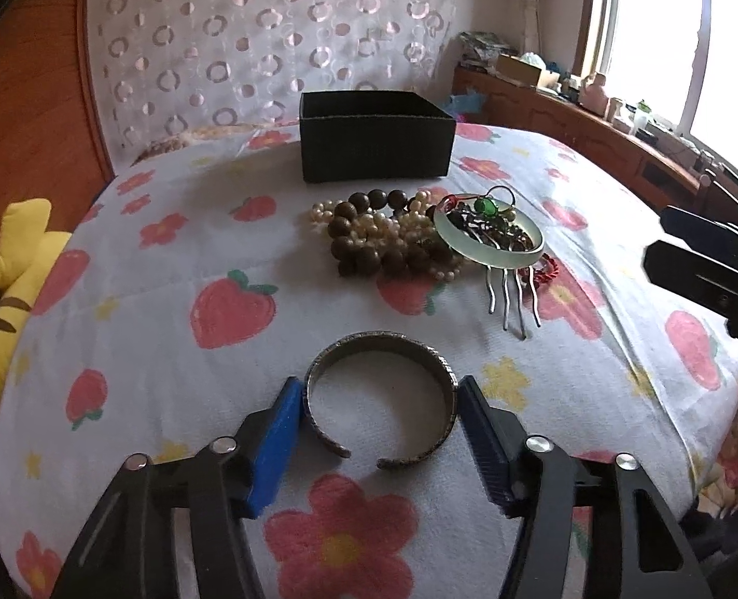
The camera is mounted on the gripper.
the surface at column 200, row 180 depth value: 10 in
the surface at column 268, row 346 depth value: 6 in
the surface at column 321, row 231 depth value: 8 in
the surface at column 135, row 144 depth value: 59 in
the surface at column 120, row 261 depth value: 7 in
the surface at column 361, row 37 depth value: 59 in
